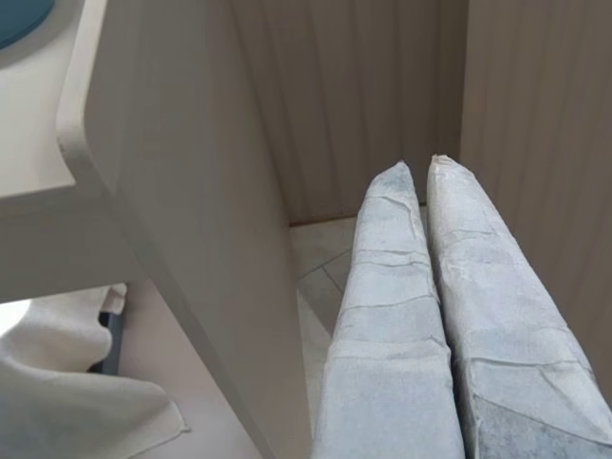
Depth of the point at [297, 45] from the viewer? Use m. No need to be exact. about 1.03 m
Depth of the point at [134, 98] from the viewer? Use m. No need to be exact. about 0.39 m
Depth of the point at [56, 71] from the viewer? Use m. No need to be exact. about 0.38 m
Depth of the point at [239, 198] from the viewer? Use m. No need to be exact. about 0.74 m
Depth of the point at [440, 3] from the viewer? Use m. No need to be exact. about 1.00 m
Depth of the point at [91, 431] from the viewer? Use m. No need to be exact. about 0.74 m
